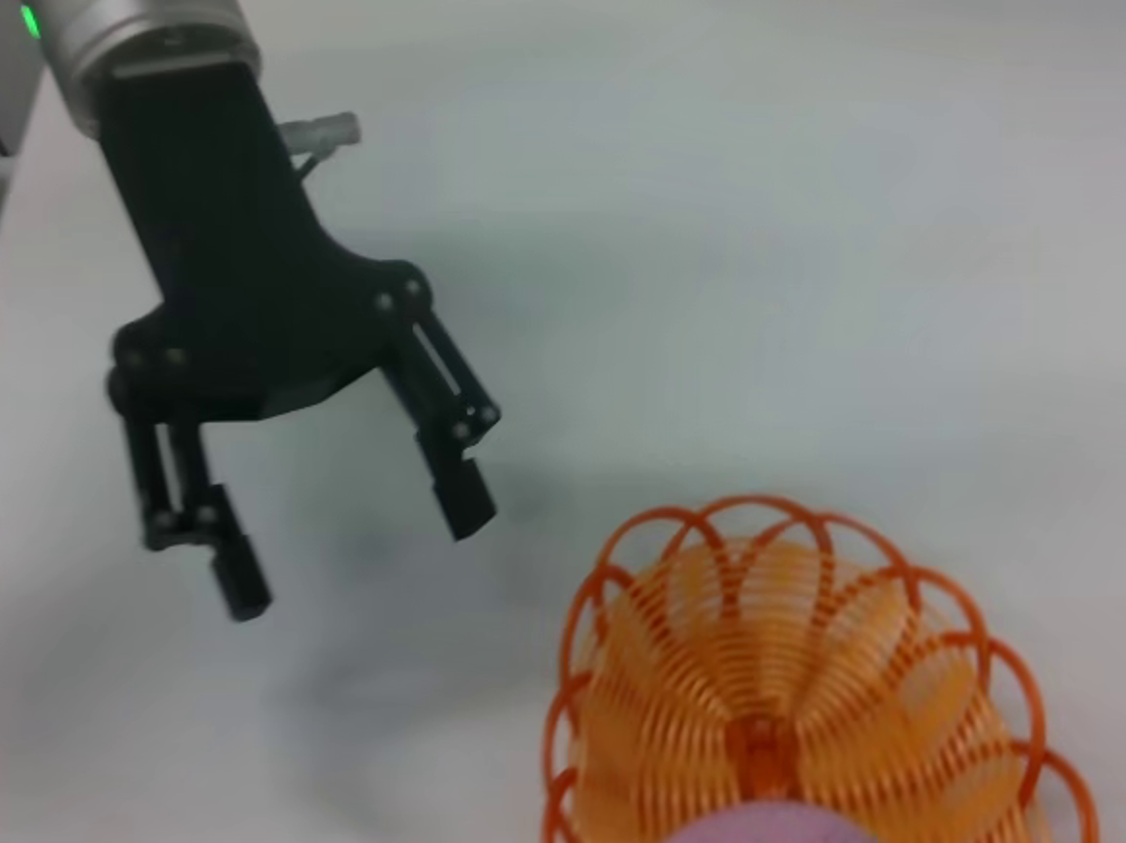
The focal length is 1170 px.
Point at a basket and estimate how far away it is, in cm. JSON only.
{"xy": [797, 696], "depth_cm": 33.0}
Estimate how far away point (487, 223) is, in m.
0.50
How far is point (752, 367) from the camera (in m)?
0.43
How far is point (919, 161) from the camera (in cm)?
51.3
